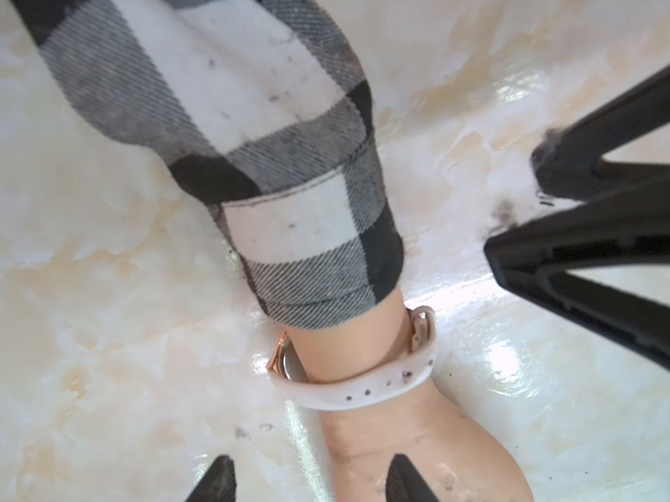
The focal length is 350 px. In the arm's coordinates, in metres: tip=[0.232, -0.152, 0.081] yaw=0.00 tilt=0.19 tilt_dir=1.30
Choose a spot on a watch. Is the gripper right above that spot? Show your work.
Watch: at (361, 392)
Where the gripper would land: (309, 346)
Gap right in the image ≈ 0.017 m
Gap up in the image ≈ 0.005 m (measured parallel to the ground, though from here the point appears below the landing spot)
Image right, in the arm's axes = (cos(yaw), sin(yaw)) = (cos(0.00), sin(0.00)) = (1.000, 0.000)
Image up, in the arm's axes = (-sin(yaw), cos(yaw)) = (0.000, 1.000)
Move = gap right × image right + gap up × image up = 0.017 × (1.000, 0.000) + 0.005 × (0.000, 1.000) = (0.017, 0.005) m
New position = tip + move = (0.232, -0.152) + (0.017, 0.005) = (0.249, -0.147) m
Distance to move = √(0.017² + 0.005²) = 0.018 m
Lined up (within 0.02 m)? 0.018 < 0.02, so yes
